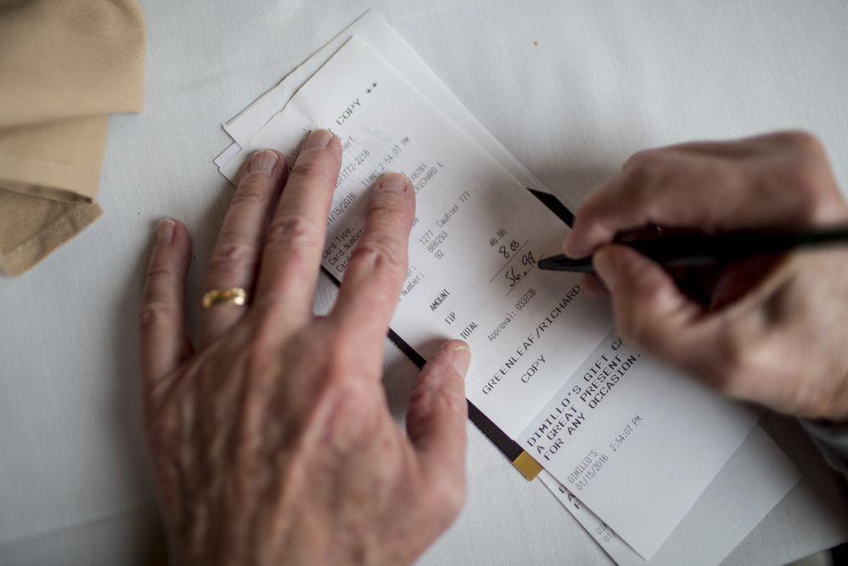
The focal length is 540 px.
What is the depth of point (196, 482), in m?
0.149
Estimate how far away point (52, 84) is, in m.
0.166
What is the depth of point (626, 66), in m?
0.200
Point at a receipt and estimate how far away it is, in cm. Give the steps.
Location: (509, 305)
Endpoints: (314, 76), (687, 509)
Size in pixels = √((687 - 314)² + (509 - 76)²) = 572 px
Actual size ≈ 20.0 cm
Distance = focal length × actual size / size in pixels = 540 × 20.0 / 572 = 18.9 cm
